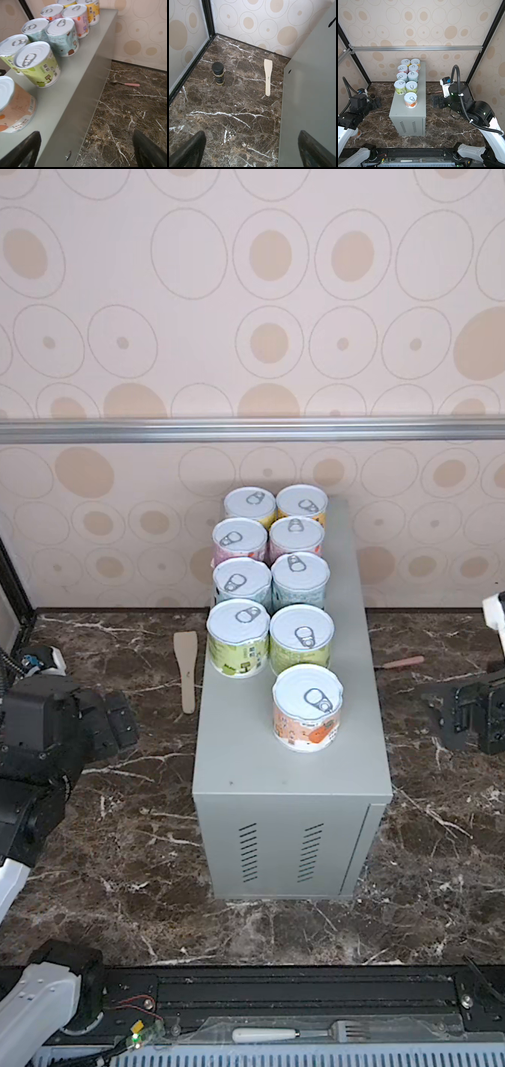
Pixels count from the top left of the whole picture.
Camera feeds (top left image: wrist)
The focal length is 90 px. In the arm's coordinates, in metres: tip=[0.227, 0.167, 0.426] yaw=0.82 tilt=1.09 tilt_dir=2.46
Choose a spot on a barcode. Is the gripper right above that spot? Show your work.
Barcode: pixel (30, 106)
Going straight down, the gripper lands at: (98, 149)
Error right in the picture ≈ -0.108 m
Error up in the picture ≈ 0.055 m
Picture right, in the arm's axes = (cos(yaw), sin(yaw)) = (cos(0.82), sin(0.82)) = (0.682, 0.731)
Picture up, in the arm's axes = (-sin(yaw), cos(yaw)) = (-0.731, 0.682)
Move = error right × picture right + error up × picture up = -0.108 × (0.682, 0.731) + 0.055 × (-0.731, 0.682) = (-0.114, -0.041) m
New position = tip + move = (0.227, 0.167) + (-0.114, -0.041) = (0.113, 0.126) m
Length of the move = √((-0.114)² + (-0.041)²) = 0.121 m
Lined up (within 0.02 m)? 0.121 ≥ 0.02, so no
